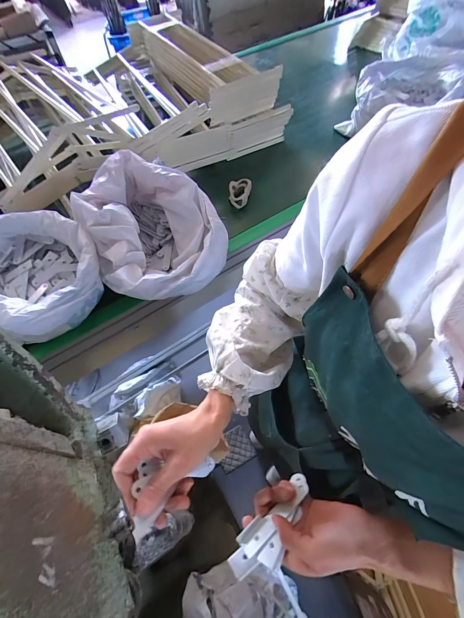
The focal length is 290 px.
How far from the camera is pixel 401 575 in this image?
28.0cm

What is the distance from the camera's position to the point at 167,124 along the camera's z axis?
2.674 ft

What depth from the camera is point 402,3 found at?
1.327m

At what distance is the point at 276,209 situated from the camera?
48.86 inches

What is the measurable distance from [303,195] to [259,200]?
0.644ft

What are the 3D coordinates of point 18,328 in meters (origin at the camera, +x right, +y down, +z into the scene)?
(-0.384, 0.036, 0.526)

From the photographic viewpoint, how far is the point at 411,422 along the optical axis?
0.600 ft

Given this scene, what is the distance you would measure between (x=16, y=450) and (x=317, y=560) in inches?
11.75

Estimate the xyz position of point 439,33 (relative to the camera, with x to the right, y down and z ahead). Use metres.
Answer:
(0.764, -1.014, 1.078)

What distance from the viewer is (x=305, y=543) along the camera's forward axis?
0.294m

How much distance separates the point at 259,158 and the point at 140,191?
504 millimetres

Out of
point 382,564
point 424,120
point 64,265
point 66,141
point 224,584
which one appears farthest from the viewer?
point 224,584

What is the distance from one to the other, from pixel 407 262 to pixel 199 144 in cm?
89.6

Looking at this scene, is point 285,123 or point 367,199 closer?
point 367,199

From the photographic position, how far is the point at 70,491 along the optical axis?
0.149 meters

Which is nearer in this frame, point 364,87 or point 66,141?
point 66,141

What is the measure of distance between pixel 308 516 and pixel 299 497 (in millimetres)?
20

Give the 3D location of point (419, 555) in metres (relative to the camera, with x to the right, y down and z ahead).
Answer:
(0.183, 0.241, 0.287)

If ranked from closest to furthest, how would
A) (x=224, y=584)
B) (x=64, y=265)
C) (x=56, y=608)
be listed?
(x=56, y=608), (x=64, y=265), (x=224, y=584)

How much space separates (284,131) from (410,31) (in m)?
0.691

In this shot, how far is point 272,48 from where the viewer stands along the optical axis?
1.500 meters

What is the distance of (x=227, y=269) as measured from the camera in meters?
0.833
